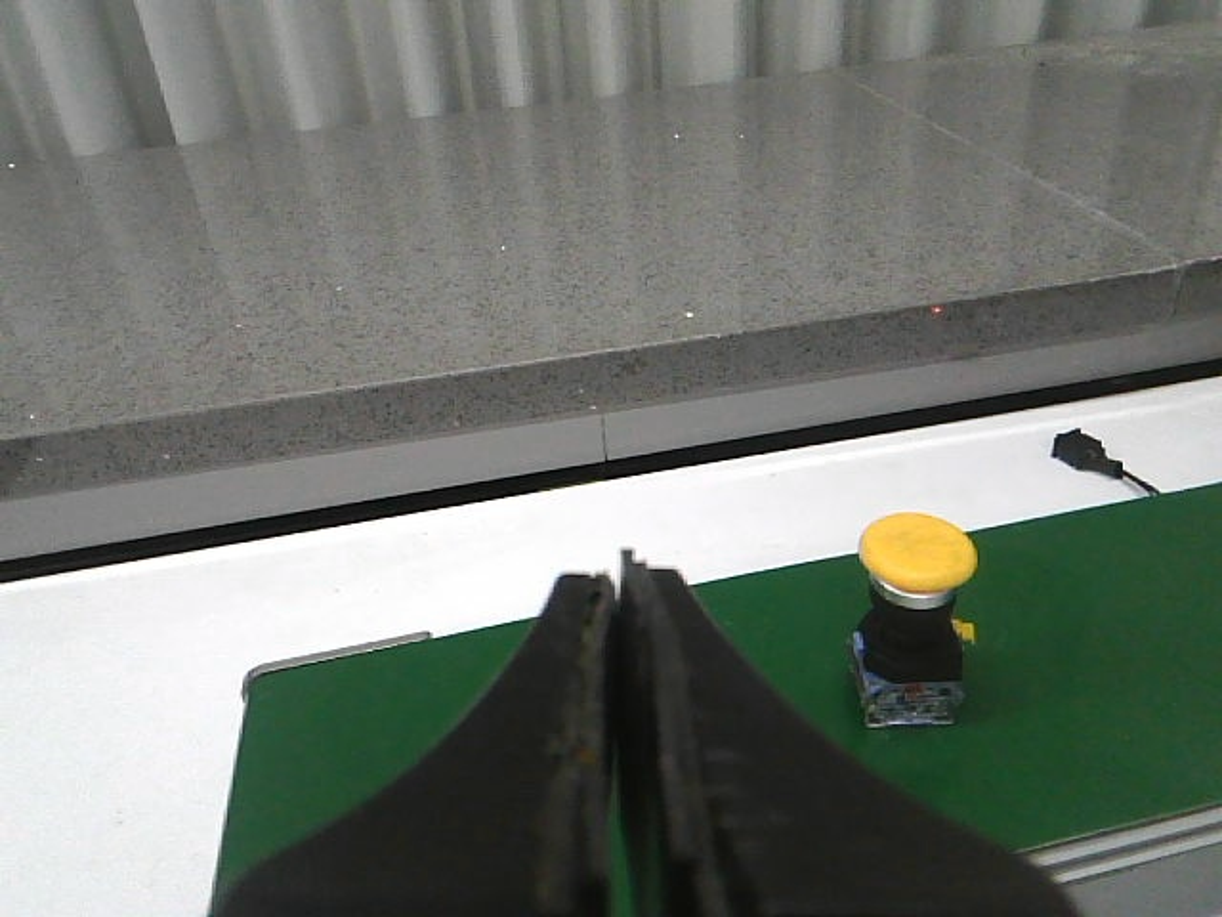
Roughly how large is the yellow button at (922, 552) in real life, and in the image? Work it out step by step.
Real span: about 3.6 cm
Opposite edges: (860, 552), (974, 552)
Span in the image = 974 - 860 = 114 px
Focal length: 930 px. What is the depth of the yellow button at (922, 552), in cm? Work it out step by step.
Distance from the camera = focal length * real span / span in the image = 930 * 3.6 / 114 = 29.4 cm
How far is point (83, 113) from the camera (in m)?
0.997
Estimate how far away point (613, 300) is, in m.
0.619
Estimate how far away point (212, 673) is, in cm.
49.4
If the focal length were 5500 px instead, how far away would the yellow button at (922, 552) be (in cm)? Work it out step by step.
Distance from the camera = focal length * real span / span in the image = 5500 * 3.6 / 114 = 173.7 cm
